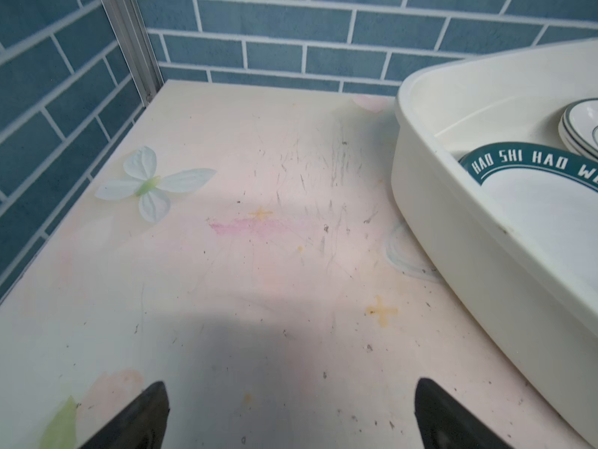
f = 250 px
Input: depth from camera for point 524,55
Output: 0.276 meters
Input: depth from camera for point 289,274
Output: 0.209 meters
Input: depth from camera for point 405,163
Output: 0.210 meters
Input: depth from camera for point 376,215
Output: 0.254 meters
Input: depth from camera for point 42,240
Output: 0.270 meters
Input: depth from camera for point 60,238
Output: 0.221 meters
